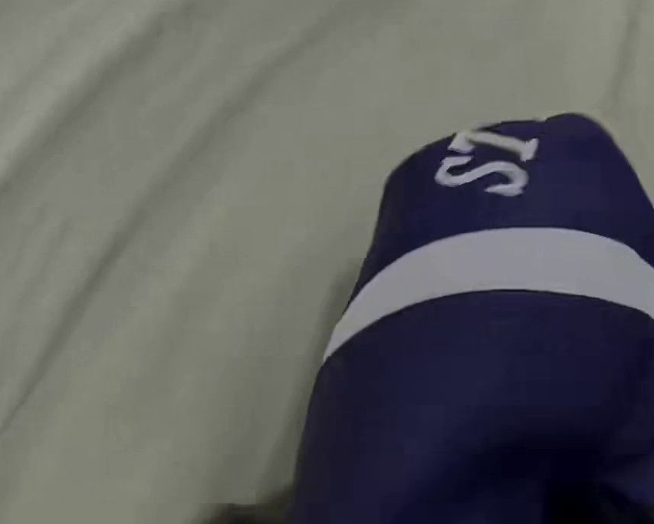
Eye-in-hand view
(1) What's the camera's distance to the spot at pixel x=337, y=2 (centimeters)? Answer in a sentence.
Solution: From where the picture was taken, the spot at pixel x=337, y=2 is about 19 centimeters away.
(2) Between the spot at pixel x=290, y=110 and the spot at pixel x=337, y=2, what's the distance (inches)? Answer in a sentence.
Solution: A string stretched from the spot at pixel x=290, y=110 to the spot at pixel x=337, y=2 would measure 3 inches.
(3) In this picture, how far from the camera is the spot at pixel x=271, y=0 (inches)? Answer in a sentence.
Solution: The range from the camera to the spot at pixel x=271, y=0 is 7 inches.
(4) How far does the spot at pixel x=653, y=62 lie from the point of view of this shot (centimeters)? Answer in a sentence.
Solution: The camera sees the spot at pixel x=653, y=62 at a depth of 25 centimeters.
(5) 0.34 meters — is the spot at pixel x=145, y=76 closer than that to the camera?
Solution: yep
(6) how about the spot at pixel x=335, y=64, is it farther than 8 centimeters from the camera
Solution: yep
